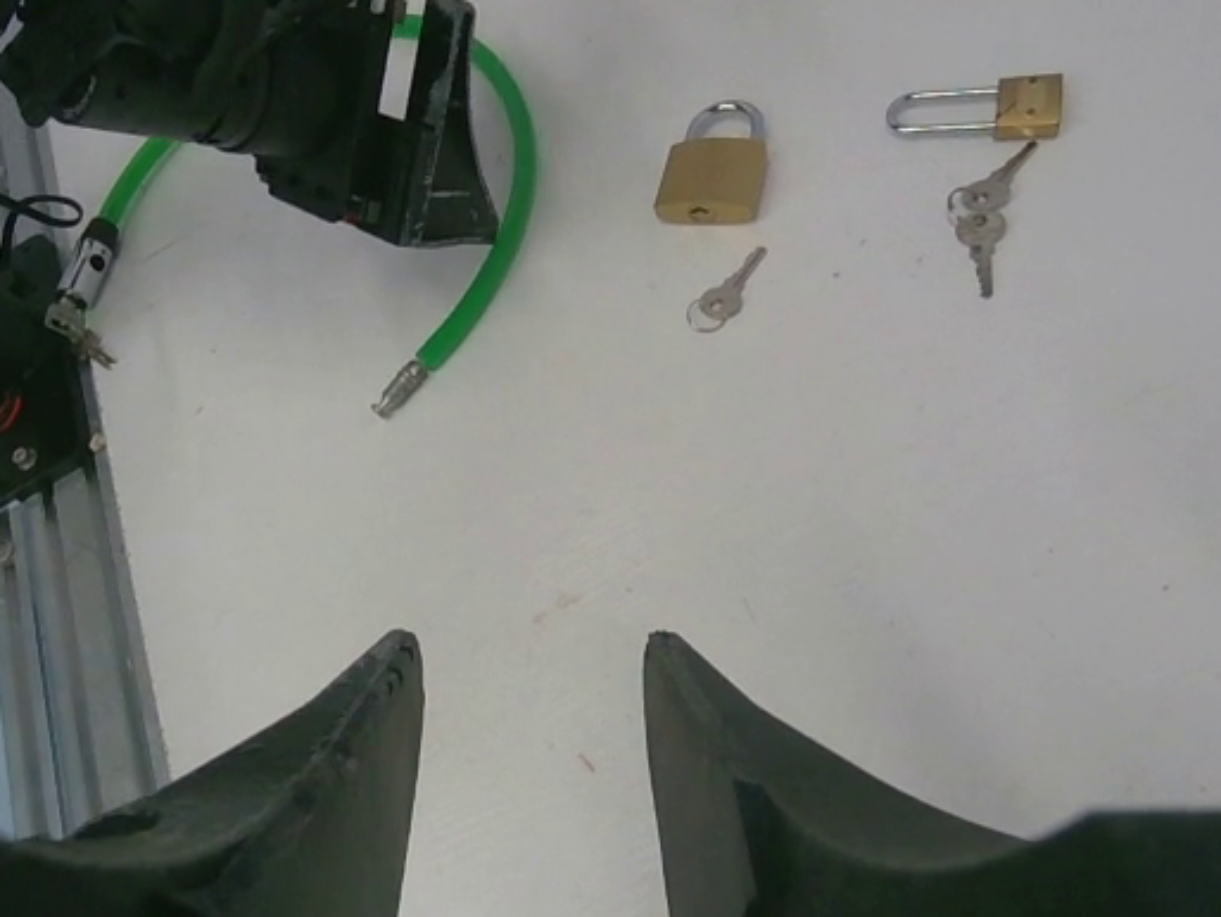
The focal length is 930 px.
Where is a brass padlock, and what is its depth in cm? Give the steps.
Location: (716, 174)
Edges: (671, 154), (767, 175)
Apparent size = √((767 − 671)² + (175 − 154)²) = 98 px
Actual size ≈ 4.8 cm
Depth = focal length × actual size / apparent size = 930 × 4.8 / 98 = 45.6 cm
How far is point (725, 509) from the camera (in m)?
0.391
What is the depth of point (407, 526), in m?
0.439
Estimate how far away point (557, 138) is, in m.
0.505
